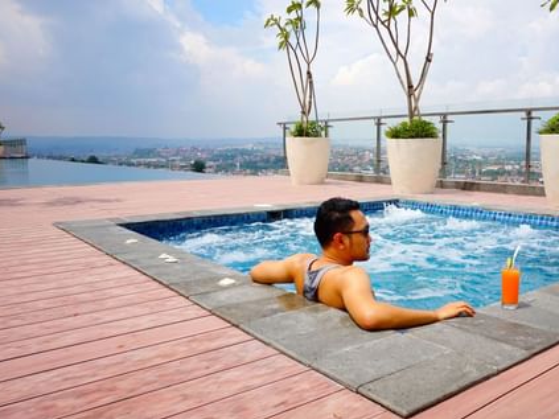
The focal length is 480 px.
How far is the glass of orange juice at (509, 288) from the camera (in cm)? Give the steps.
Endpoints: (511, 267), (510, 308)
Actual size ≈ 17.6 cm
Apparent size = √((511 - 510)² + (308 - 267)²) = 41 px
Depth = focal length × actual size / apparent size = 480 × 17.6 / 41 = 206.0 cm
